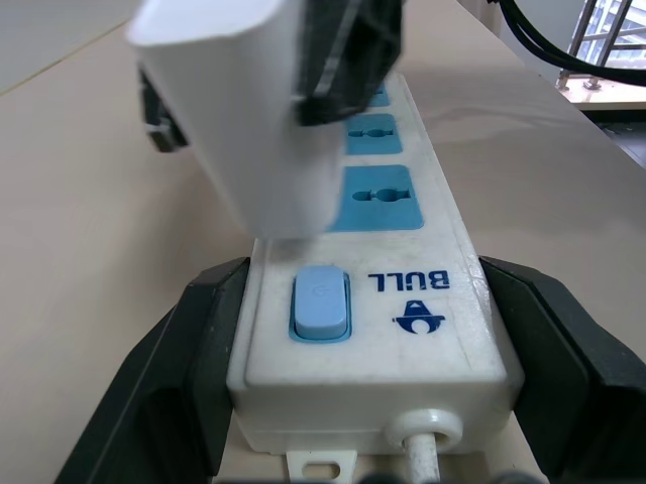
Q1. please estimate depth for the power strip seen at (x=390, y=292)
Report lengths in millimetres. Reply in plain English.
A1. The power strip seen at (x=390, y=292) is at a depth of 90 millimetres.

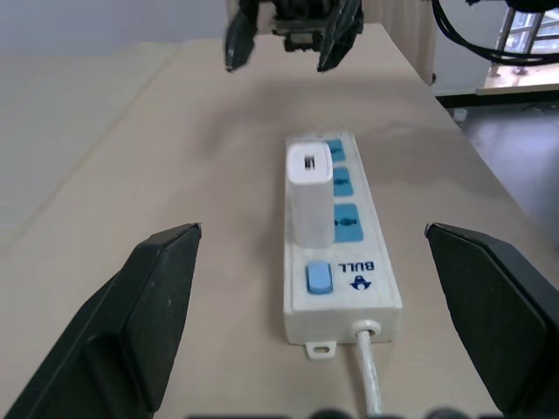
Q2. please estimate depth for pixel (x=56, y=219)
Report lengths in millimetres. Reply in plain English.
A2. Pixel (x=56, y=219) is at a depth of 298 millimetres.

